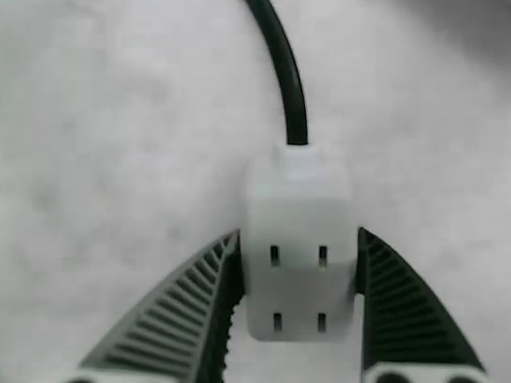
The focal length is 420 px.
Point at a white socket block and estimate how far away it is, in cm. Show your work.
Pixel: (300, 228)
Opposite edges: (241, 243), (356, 243)
Span in the image = 356 - 241 = 115 px
Actual span ≈ 2.9 cm
Depth = focal length × actual span / span in the image = 420 × 2.9 / 115 = 10.6 cm
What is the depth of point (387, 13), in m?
0.09
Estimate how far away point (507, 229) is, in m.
0.12
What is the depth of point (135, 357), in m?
0.08
